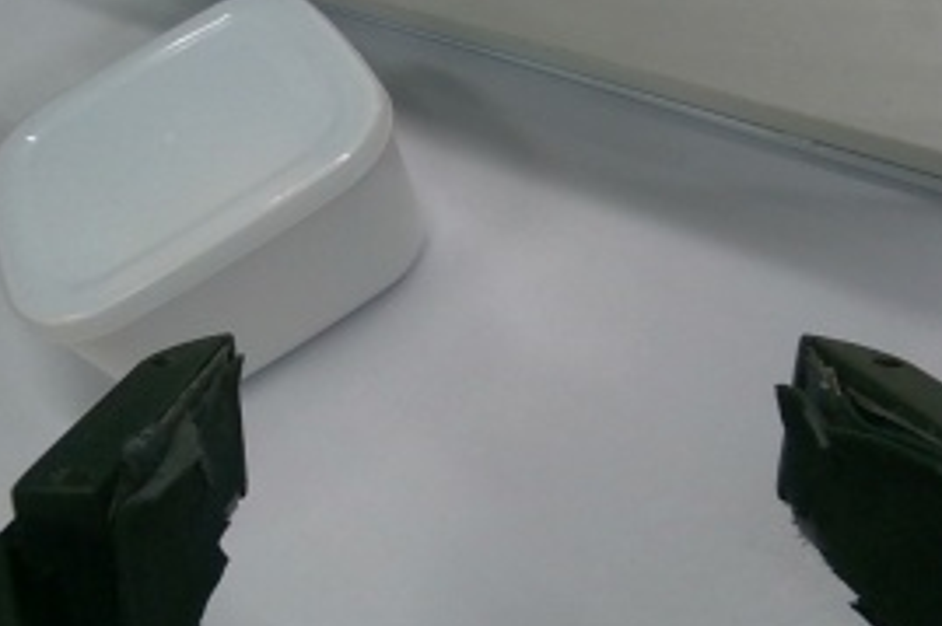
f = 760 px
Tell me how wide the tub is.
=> 118 millimeters
